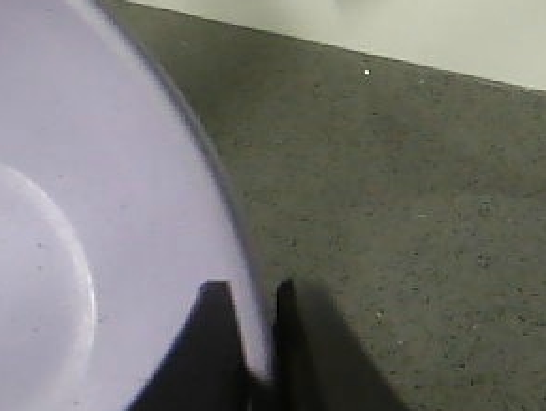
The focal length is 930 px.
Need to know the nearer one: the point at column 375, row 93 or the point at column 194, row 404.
point at column 194, row 404

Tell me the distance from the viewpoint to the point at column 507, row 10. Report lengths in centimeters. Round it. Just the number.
60

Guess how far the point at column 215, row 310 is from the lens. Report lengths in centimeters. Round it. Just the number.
11

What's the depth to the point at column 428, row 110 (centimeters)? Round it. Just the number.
66

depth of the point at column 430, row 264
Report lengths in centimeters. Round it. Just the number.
57

